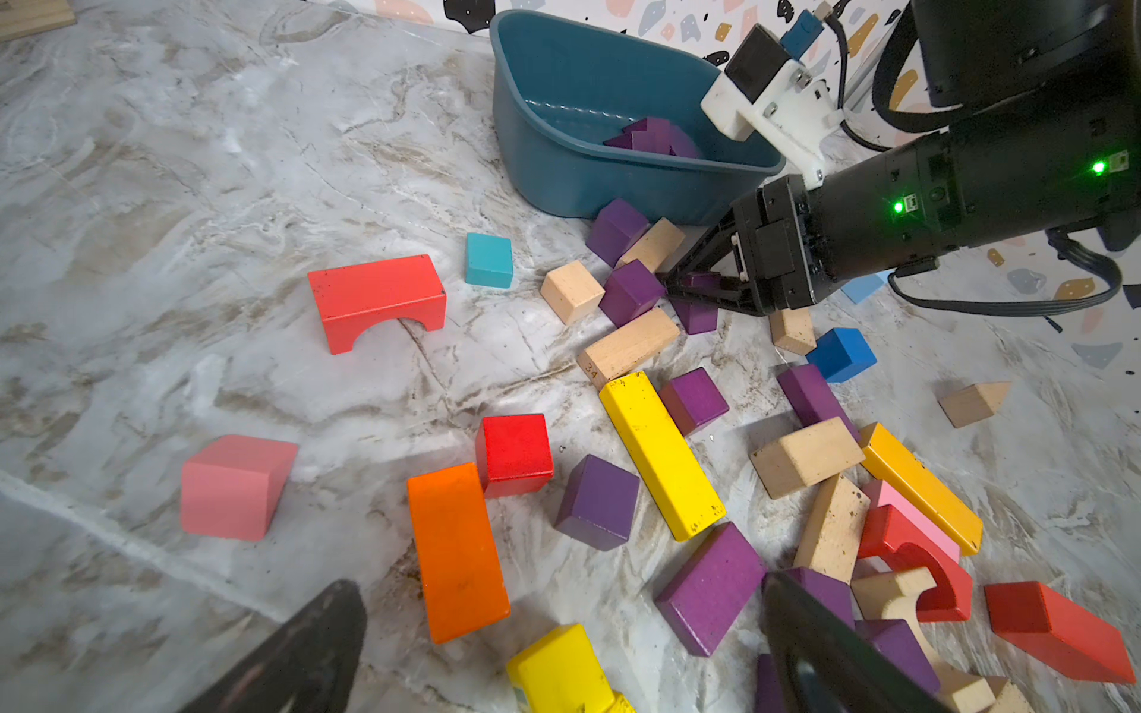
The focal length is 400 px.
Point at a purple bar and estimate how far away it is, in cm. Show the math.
Location: (703, 600)
Opposite edges: (677, 634), (750, 544)
Apparent span = √((750 - 677)² + (634 - 544)²) = 116 px
Real span ≈ 5.8 cm
Distance from the camera = focal length × real span / apparent span = 400 × 5.8 / 116 = 20.0 cm
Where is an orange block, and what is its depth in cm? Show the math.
Location: (461, 575)
Opposite edges: (419, 562), (494, 544)
Apparent span = √((494 - 419)² + (562 - 544)²) = 77 px
Real span ≈ 2.8 cm
Distance from the camera = focal length × real span / apparent span = 400 × 2.8 / 77 = 14.5 cm
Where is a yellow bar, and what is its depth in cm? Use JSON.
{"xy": [671, 471], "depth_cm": 21.6}
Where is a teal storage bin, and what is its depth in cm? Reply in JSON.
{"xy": [584, 80], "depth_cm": 35.1}
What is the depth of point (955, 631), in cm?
24.1
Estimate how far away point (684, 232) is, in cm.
33.7
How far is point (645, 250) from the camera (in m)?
0.291
